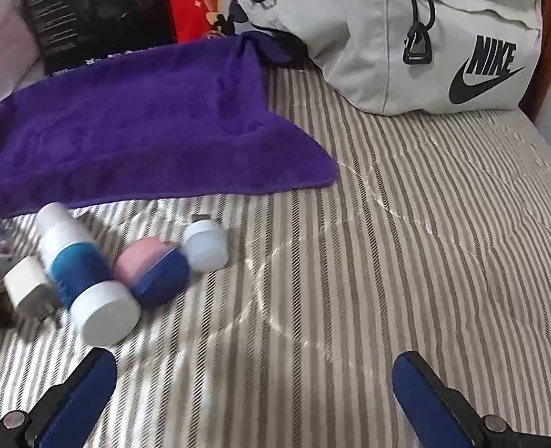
Tell me the distance from the viewpoint to the spot at (x=255, y=447). Use centimeters.
12.1

Of the spot at (x=388, y=312) and the spot at (x=429, y=9), which one is farther from the camera?
spot at (x=429, y=9)

How far does the spot at (x=429, y=9) sit from the spot at (x=516, y=186)? Use centimeters.
17.1

Is it the spot at (x=438, y=358) or the spot at (x=42, y=108) that's farther from the camera?
spot at (x=42, y=108)

Along the viewing direction, how far away is the spot at (x=516, y=186)? Use centimeters.
23.6

Compute the depth of the spot at (x=404, y=38) in camera coordinates. Use centimeters.
21.7

